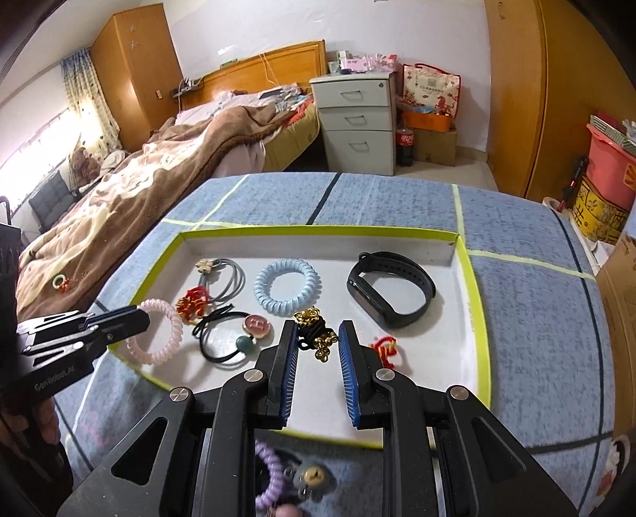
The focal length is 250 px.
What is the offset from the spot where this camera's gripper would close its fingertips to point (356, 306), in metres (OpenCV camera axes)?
(0.029, -0.008, 0.050)

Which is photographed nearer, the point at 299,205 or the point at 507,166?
the point at 299,205

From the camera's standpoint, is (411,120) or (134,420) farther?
(411,120)

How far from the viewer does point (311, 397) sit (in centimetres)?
13.9

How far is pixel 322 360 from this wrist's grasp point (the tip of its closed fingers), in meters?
0.014

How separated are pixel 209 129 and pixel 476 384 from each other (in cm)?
102.3

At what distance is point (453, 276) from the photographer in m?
0.177

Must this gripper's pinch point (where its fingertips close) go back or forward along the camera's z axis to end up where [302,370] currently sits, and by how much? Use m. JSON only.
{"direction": "forward", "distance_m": 0.023}

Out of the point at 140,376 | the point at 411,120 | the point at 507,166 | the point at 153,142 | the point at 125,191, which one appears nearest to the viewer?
the point at 140,376

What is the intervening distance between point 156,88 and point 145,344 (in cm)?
240.4

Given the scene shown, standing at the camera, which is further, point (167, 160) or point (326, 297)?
point (167, 160)

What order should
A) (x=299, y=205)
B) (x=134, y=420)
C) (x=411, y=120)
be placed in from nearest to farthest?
1. (x=134, y=420)
2. (x=299, y=205)
3. (x=411, y=120)

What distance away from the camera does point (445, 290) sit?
173 mm

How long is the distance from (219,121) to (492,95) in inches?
59.54

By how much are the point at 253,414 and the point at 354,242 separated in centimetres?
16.0

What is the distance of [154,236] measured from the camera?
30.8 centimetres

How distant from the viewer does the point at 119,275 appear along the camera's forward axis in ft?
0.864

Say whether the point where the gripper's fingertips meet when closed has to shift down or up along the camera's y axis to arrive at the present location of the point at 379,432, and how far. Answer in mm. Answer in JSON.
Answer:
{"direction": "down", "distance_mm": 61}

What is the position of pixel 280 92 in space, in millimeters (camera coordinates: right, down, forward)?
(-218, -1070, 1207)

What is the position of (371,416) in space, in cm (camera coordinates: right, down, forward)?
(1.6, 4.4, 6.1)

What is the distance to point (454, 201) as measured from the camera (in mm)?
241

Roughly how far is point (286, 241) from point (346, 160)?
1227 mm

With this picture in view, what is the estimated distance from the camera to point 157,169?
690mm

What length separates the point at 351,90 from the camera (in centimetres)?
94.5

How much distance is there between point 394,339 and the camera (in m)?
0.145

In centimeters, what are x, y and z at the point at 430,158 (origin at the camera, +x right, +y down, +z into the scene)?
(70.2, -67.1, 128.3)

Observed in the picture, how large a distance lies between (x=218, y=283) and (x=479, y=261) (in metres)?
0.243
